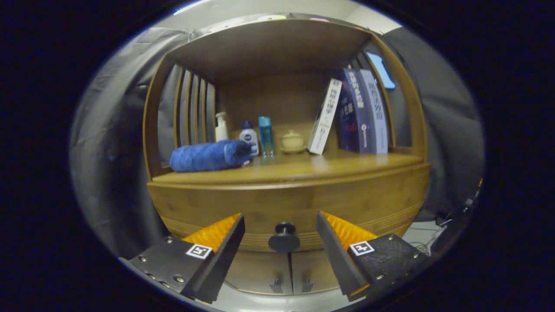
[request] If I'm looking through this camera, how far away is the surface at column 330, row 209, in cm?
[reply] 17 cm
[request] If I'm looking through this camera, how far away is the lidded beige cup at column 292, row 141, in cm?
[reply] 42 cm
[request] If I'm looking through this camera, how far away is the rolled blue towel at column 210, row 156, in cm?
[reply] 25 cm
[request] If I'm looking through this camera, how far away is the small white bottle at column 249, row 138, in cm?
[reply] 46 cm
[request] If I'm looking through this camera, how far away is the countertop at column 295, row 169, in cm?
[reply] 23 cm
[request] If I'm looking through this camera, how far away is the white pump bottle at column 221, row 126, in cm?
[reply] 46 cm
